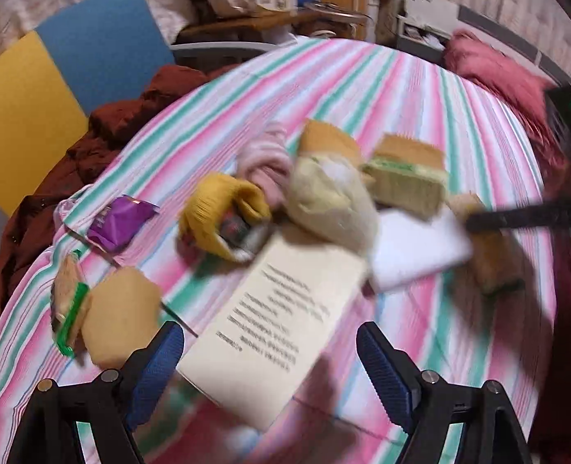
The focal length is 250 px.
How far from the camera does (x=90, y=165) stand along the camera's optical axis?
43.4cm

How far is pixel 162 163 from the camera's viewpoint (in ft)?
0.835

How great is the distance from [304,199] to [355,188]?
0.025m

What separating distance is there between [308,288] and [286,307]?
0.014m

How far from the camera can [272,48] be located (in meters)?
0.533

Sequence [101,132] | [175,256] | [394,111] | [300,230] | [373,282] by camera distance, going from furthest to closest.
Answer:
[101,132], [394,111], [175,256], [373,282], [300,230]

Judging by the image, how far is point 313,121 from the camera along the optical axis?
19.8 centimetres

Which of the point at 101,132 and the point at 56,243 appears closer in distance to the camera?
the point at 56,243

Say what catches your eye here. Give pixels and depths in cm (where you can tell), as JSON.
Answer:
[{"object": "yellow-and-blue chair", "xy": [70, 74]}, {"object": "green-sealed snack", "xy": [68, 312], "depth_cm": 11.3}, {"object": "purple sachet", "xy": [120, 221], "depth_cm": 18.0}, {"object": "tan sponge", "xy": [120, 316], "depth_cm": 11.8}, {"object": "pink cloth", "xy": [268, 160], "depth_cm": 18.1}, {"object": "dark red garment", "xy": [111, 123], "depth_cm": 42.2}]

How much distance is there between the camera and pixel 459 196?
0.200 meters

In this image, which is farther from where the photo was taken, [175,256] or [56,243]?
[56,243]

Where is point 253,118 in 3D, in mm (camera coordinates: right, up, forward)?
(-38, 144, 295)

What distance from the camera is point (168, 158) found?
25.9 centimetres

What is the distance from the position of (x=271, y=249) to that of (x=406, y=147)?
17.5 centimetres

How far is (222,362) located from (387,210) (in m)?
0.161

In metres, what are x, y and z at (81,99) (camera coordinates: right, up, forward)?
(-0.578, 0.408, 0.478)

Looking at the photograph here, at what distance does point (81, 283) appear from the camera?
0.397 ft

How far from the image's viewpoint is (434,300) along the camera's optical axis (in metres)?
0.158
